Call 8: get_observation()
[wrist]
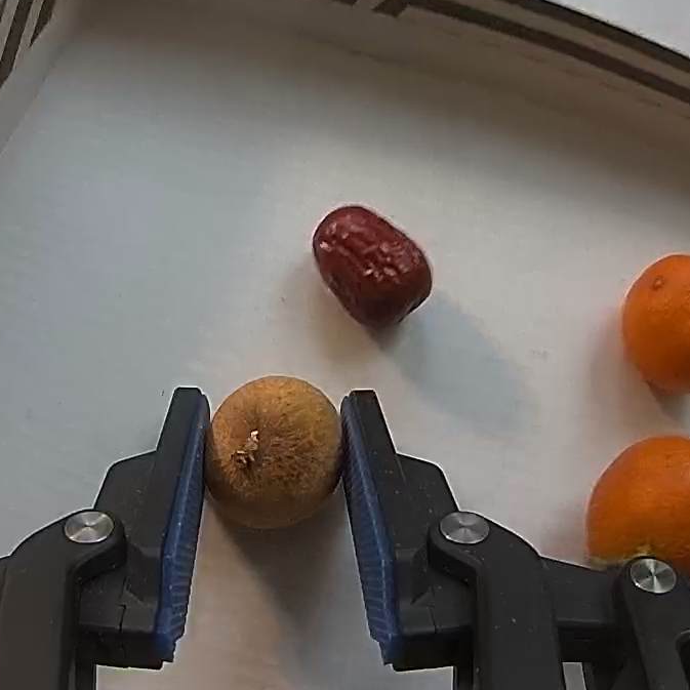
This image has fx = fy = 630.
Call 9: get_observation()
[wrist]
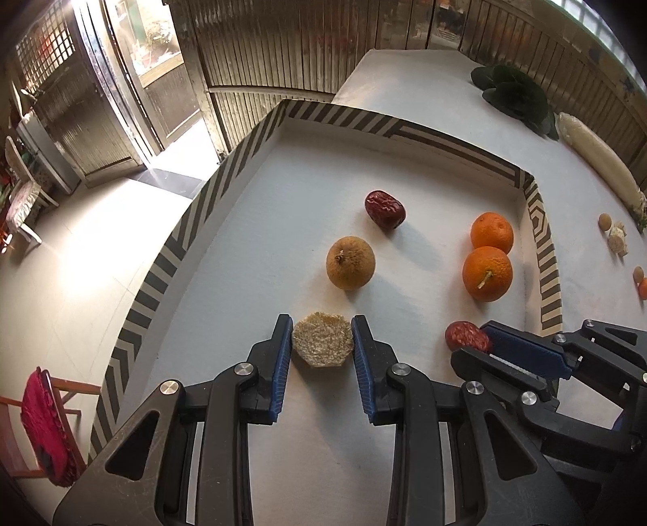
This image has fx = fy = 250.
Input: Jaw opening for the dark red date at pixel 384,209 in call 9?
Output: I'd estimate 27 millimetres.
